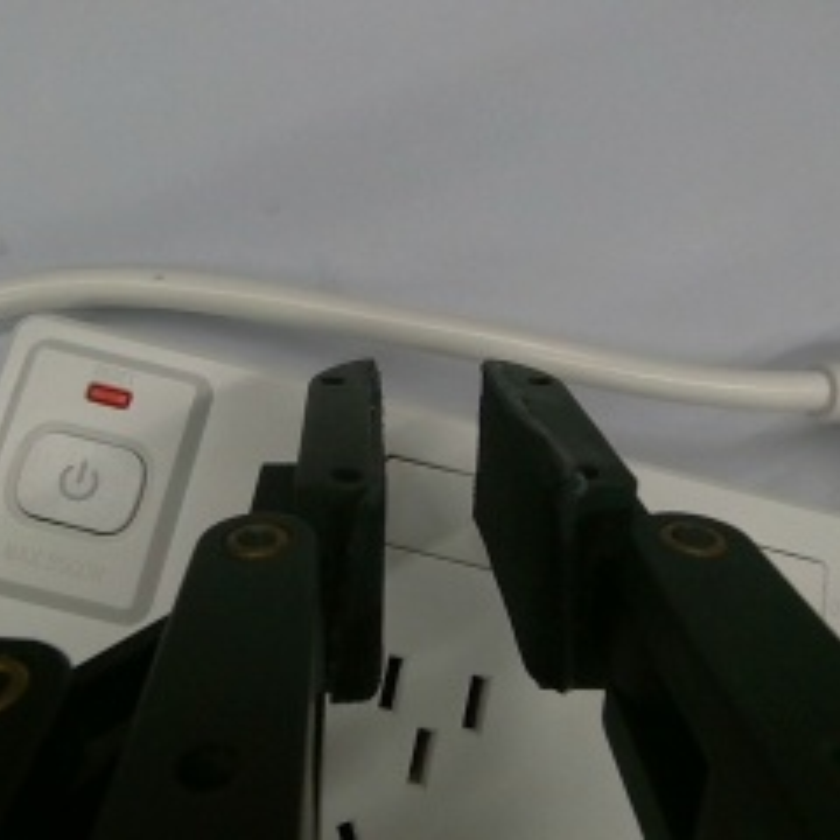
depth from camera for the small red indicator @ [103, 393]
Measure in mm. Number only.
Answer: 116
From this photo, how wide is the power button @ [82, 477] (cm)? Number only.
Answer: 1.8
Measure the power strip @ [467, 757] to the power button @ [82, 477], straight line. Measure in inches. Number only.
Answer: 2.7
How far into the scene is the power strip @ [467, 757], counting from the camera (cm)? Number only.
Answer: 10.8
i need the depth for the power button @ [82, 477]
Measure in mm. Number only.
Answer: 112
